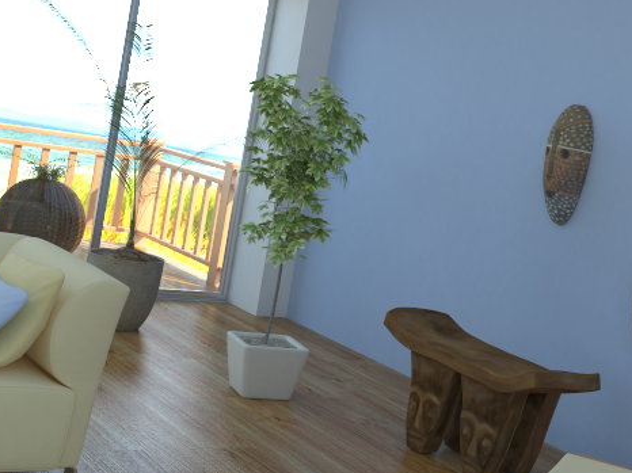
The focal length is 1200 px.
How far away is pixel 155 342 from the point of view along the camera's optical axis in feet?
19.9

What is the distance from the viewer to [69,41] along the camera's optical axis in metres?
6.73

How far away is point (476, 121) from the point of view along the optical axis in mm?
5838

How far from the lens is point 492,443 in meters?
4.40

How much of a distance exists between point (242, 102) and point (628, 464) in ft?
11.6

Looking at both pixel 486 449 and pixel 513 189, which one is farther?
pixel 513 189

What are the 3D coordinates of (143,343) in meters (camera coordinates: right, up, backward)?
(-0.83, -0.51, -6.00)

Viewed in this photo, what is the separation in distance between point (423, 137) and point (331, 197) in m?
0.92

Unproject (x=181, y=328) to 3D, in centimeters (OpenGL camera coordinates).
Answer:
(-70, -48, -650)

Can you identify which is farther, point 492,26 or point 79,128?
point 79,128

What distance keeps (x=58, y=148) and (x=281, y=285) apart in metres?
1.50

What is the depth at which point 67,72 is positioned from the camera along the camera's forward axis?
6.76 m

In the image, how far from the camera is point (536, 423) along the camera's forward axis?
4.46 m

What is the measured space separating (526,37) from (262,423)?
2167 millimetres

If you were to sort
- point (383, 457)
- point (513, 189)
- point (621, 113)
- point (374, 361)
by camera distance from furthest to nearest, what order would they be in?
1. point (374, 361)
2. point (513, 189)
3. point (621, 113)
4. point (383, 457)

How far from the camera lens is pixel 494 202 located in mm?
5669

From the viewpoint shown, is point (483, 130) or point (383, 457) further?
point (483, 130)

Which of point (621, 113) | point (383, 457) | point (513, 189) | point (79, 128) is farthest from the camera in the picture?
point (79, 128)

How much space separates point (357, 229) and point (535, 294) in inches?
61.0

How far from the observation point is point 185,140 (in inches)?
285

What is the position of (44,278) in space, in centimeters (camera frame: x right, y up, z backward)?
(-81, -12, -373)

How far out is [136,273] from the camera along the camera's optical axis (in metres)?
6.11

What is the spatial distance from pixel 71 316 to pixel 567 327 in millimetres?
2323
